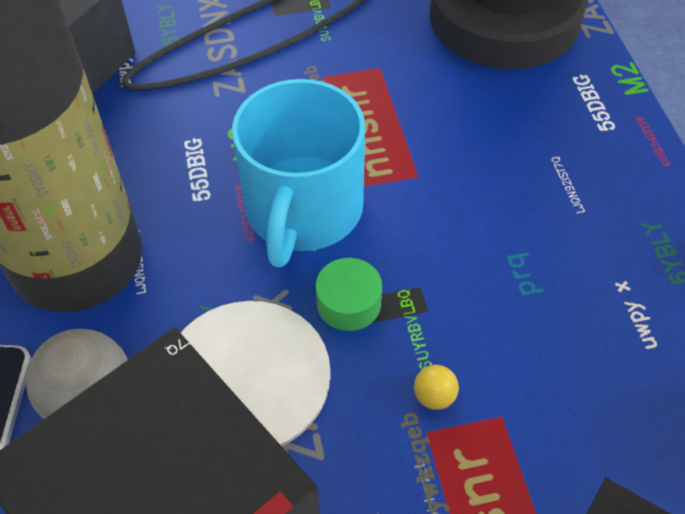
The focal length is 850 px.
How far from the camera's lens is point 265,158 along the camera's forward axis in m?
0.592

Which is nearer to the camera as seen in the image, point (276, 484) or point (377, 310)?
point (276, 484)

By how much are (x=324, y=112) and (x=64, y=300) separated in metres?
0.205

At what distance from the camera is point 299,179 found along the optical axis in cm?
50.6

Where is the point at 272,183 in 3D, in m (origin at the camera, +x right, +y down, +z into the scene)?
(-0.042, -0.044, 0.514)

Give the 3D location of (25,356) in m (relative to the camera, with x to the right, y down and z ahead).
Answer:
(-0.191, 0.060, 0.514)

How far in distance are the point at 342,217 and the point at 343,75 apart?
15.7cm

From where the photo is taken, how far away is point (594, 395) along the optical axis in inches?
19.91

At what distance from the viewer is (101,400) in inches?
11.30

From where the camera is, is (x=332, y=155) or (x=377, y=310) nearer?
(x=377, y=310)

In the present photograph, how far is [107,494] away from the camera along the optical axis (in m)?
0.269

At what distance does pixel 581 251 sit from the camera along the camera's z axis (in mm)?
565

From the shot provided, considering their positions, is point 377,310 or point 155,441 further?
point 377,310

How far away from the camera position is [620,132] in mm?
625

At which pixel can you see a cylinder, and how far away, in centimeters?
[348, 294], 52.2 centimeters

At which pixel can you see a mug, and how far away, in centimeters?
[300, 144], 59.7 centimeters

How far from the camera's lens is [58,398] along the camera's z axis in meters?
0.455

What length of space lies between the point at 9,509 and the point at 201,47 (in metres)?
0.481

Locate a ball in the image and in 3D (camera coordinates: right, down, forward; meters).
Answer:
(69, 367), at (-0.146, 0.059, 0.456)

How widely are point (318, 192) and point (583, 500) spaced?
0.233 m
